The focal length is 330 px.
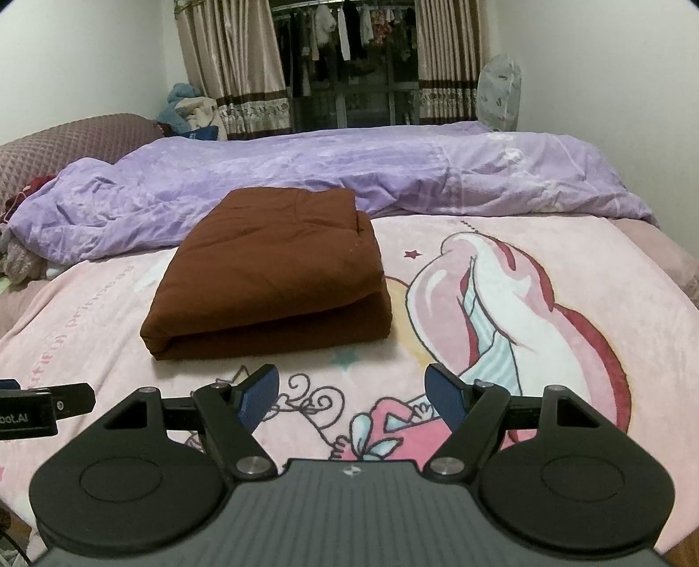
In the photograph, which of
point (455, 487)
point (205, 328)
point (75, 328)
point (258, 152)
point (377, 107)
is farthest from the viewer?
point (377, 107)

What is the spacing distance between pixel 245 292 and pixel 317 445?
16.1 centimetres

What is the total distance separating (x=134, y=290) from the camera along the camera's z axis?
0.516 meters

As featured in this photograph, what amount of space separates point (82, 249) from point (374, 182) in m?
0.770

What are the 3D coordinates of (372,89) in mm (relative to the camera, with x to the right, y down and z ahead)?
(255, -2165, 3205)

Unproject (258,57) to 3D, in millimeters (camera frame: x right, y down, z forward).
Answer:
(-725, -1805, 2084)

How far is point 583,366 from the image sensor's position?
0.282 m

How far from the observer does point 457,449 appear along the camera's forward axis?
0.060 m

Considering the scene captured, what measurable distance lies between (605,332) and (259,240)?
0.442 meters

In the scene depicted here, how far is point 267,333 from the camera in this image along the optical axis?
342 millimetres

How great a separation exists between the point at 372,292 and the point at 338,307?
3.7 cm

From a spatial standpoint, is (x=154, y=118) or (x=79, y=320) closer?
(x=79, y=320)

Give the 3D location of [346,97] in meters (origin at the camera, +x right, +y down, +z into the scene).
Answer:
(-0.038, -2.097, 3.273)

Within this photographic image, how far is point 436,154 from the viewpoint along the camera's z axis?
77.9 centimetres

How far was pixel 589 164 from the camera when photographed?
29.11 inches

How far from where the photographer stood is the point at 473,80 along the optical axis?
2.178 meters

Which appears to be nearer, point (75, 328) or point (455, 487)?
point (455, 487)

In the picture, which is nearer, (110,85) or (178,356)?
(178,356)

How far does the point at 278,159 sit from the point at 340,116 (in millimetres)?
2965

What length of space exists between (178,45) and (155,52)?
0.238 meters

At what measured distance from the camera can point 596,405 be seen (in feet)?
0.782

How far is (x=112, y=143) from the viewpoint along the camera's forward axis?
1.427m

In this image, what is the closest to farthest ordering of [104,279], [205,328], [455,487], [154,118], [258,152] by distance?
[455,487] < [205,328] < [104,279] < [258,152] < [154,118]
